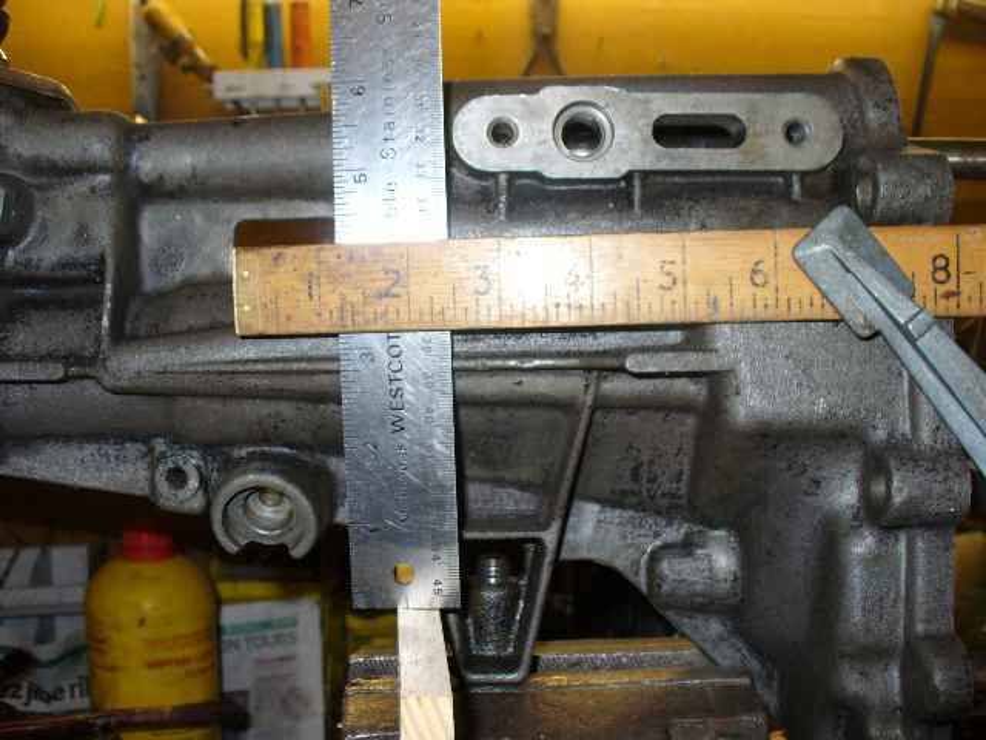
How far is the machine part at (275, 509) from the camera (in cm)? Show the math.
Edge pixels: (208, 510), (328, 510)
Actual size ~ 3.6 cm
Size in the image = 328 - 208 = 120 px
Focal length ~ 1050 px
Distance from the camera = focal length * actual size / size in the image = 1050 * 3.6 / 120 = 31.5 cm
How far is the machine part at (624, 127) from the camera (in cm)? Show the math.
Edge pixels: (450, 131), (844, 134)
Actual size ~ 11.6 cm
Size in the image = sqrt((844 - 450)**2 + (134 - 131)**2) = 394 px
Distance from the camera = focal length * actual size / size in the image = 1050 * 11.6 / 394 = 30.9 cm
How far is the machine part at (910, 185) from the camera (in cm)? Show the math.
Edge pixels: (852, 184), (955, 184)
Actual size ~ 3.1 cm
Size in the image = 955 - 852 = 103 px
Distance from the camera = focal length * actual size / size in the image = 1050 * 3.1 / 103 = 31.6 cm
